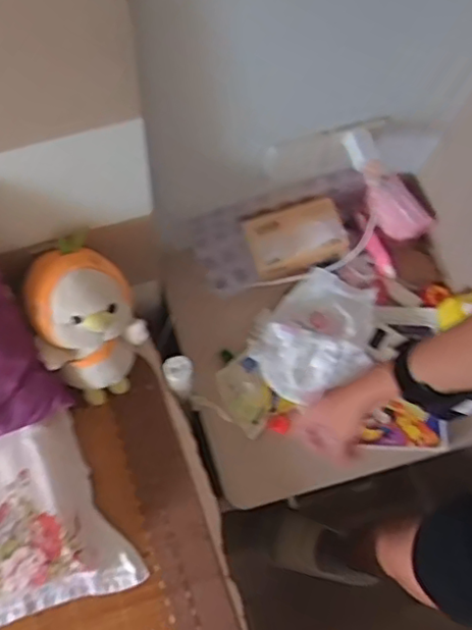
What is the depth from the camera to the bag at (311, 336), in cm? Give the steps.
Edge pixels: (268, 386), (372, 291)
Actual size parallel to the image plane ≈ 22.2 cm
Apparent size = √((372 - 268)² + (386 - 291)²) = 141 px
Focal length ≈ 620 px
Distance = focal length × actual size / apparent size = 620 × 22.2 / 141 = 97.6 cm
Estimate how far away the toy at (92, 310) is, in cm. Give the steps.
Edge pixels: (60, 240), (122, 394)
Actual size parallel to the image plane ≈ 22.9 cm
Apparent size = √((122 - 60)² + (394 - 240)²) = 166 px
Distance = focal length × actual size / apparent size = 620 × 22.9 / 166 = 85.5 cm
